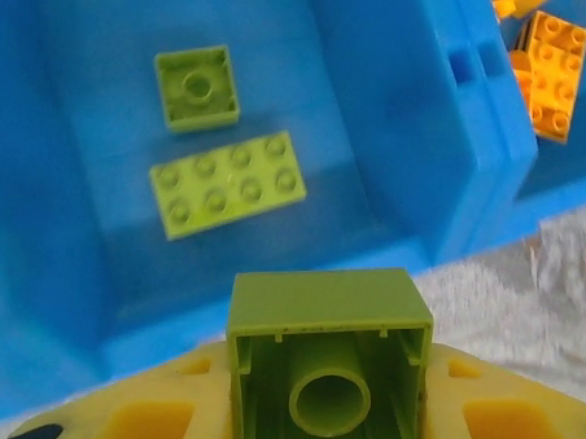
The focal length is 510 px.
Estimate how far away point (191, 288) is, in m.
0.234
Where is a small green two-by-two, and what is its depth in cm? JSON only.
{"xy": [197, 90], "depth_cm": 22.5}
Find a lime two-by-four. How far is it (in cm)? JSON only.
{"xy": [227, 184], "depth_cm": 22.4}
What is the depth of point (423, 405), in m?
0.084
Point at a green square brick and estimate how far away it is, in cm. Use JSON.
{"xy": [331, 321], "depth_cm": 8.0}
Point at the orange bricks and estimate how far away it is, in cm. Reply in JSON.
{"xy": [555, 73], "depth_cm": 26.0}
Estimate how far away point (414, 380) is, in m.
0.083
